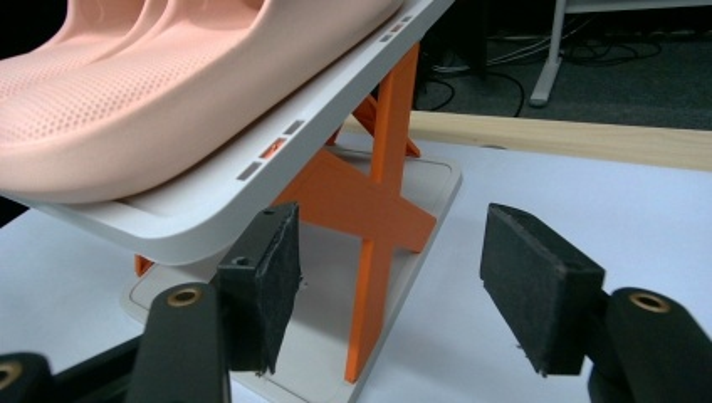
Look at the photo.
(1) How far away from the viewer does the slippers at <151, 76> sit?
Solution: 126 mm, roughly.
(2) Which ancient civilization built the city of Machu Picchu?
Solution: The Inca civilization built Machu Picchu.
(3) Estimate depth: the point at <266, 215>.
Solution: 103 mm or so.
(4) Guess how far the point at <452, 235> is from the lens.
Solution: I'd say 307 mm.
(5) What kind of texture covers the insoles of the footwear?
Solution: Small raised dots
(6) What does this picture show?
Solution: A robot gripper's two black fingers are open in front of a small white rack with orange supports, which holds a pair of pale pink slippers on a white table.
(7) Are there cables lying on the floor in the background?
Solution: Yes, several cables are lying on the dark floor in the background.
